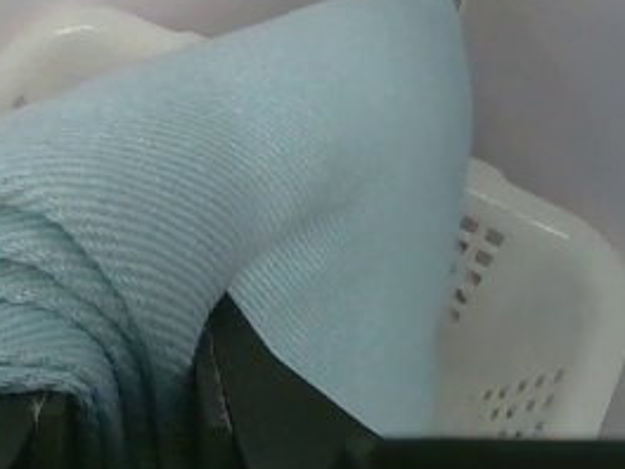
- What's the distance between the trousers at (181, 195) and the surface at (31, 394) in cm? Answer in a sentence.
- Measured point to point, the trousers at (181, 195) and the surface at (31, 394) are 3.1 centimetres apart.
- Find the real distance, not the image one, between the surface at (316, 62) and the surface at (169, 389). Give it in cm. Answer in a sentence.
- distance from the surface at (316, 62) to the surface at (169, 389) is roughly 7.3 centimetres
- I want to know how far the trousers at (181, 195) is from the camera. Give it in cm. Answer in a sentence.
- The estimated depth of the trousers at (181, 195) from the camera is 11.2 centimetres.
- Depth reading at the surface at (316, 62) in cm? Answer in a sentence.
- The surface at (316, 62) appears at a camera distance of 15.8 centimetres.
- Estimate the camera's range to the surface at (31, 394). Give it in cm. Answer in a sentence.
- The surface at (31, 394) is at a depth of 9.3 centimetres.
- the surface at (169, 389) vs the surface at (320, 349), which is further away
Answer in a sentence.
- Comparing how far the surface at (169, 389) and the surface at (320, 349) are from the camera, the farther is the surface at (320, 349).
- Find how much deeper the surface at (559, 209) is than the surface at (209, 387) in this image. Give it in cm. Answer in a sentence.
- Behind the surface at (209, 387), at a greater camera distance, sits the surface at (559, 209), by 26.4 centimetres.
